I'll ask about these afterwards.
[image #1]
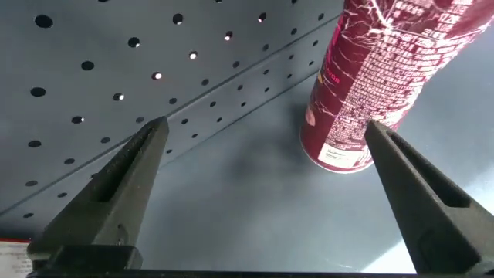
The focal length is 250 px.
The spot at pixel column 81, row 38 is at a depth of 11.0cm.
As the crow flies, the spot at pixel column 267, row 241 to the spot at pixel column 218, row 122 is 10.3cm.
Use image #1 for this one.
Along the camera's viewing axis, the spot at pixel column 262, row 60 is 19.0cm out.
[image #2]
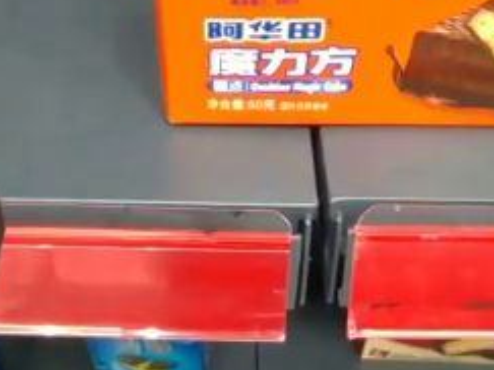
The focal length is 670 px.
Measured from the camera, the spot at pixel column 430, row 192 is 22.0cm away.
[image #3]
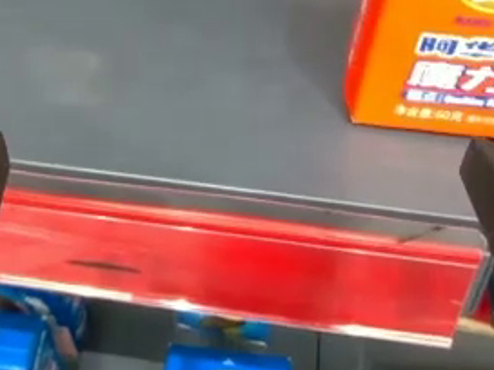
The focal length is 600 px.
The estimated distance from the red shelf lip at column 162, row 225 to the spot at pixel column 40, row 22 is 12.0cm.
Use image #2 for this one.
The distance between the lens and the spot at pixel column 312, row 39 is 21.4cm.
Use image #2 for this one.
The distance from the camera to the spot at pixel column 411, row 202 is 21.7cm.
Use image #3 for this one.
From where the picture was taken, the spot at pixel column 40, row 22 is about 25.5cm away.
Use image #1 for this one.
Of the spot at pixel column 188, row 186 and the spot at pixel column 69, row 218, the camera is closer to the spot at pixel column 69, row 218.
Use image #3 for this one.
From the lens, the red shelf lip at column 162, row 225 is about 19.9cm away.
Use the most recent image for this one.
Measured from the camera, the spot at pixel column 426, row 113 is 21.3cm away.
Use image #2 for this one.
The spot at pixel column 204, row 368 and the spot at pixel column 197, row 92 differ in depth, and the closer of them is the spot at pixel column 197, row 92.
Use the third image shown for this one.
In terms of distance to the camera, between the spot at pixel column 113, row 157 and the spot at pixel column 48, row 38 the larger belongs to the spot at pixel column 48, row 38.
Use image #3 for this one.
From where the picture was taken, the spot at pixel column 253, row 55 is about 24.6cm away.
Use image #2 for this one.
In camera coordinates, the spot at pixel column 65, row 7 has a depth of 29.2cm.
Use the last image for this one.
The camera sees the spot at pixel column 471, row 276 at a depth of 20.0cm.
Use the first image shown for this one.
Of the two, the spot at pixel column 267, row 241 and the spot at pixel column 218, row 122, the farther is the spot at pixel column 218, row 122.
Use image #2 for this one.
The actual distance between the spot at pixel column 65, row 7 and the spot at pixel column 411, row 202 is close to 17.3cm.
